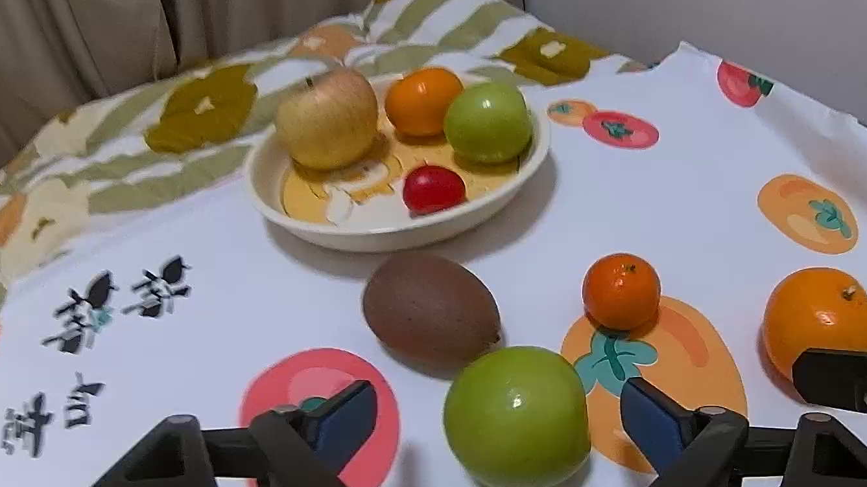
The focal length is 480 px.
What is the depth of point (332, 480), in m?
0.073
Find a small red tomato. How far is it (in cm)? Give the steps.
Position in the image: (432, 189)
Endpoints: (403, 196), (461, 178)
Size in the image = sqrt((461 - 403)^2 + (196 - 178)^2) = 61 px
Real size: about 3.4 cm
Depth = focal length * real size / size in the image = 480 * 3.4 / 61 = 26.8 cm
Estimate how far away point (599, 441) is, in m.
0.188
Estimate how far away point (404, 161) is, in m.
0.321
